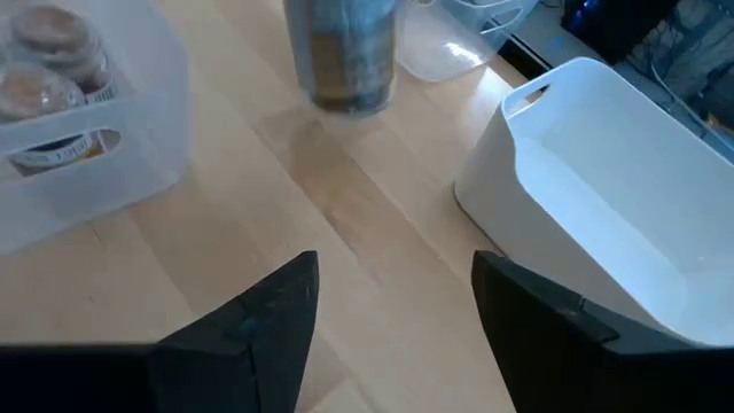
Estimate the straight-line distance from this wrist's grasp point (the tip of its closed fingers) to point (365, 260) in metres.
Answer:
0.129

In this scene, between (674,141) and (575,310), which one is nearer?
(575,310)

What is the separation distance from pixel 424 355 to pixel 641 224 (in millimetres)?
226

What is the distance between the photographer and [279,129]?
27.8 cm

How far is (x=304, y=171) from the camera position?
26.3 cm

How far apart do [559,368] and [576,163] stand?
296 millimetres

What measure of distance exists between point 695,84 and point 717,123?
0.247 metres

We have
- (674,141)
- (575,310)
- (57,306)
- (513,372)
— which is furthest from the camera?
(674,141)

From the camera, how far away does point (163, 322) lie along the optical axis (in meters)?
0.190

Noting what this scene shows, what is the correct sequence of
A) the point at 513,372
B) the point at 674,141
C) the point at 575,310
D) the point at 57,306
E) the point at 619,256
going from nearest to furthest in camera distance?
the point at 575,310
the point at 513,372
the point at 57,306
the point at 674,141
the point at 619,256

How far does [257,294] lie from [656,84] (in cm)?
283.1

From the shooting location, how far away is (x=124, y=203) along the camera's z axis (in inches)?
8.36

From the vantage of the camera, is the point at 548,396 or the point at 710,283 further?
the point at 710,283

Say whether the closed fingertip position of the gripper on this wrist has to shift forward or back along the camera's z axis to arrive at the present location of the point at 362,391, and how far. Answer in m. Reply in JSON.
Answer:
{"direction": "forward", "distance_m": 0.086}

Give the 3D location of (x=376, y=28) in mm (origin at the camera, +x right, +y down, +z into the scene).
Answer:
(5, -95, 198)

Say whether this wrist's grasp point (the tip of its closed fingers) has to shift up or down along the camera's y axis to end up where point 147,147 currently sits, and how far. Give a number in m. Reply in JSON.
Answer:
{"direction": "up", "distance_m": 0.048}

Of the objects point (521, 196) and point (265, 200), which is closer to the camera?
point (521, 196)

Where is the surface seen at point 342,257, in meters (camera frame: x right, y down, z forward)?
(-0.016, 0.032, 0.234)

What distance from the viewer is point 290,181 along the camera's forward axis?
25.5 cm

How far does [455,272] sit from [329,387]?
10.8 centimetres

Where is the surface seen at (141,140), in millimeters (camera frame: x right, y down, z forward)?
(-106, -31, 174)

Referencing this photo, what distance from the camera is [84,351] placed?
0.117 ft

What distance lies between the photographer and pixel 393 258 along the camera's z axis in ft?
0.794

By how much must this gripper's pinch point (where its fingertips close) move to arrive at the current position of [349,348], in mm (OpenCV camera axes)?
(-20, 60, 96)

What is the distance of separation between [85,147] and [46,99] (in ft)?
0.087

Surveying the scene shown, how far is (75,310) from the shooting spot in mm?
184

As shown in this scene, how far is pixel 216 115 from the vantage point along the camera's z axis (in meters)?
0.272
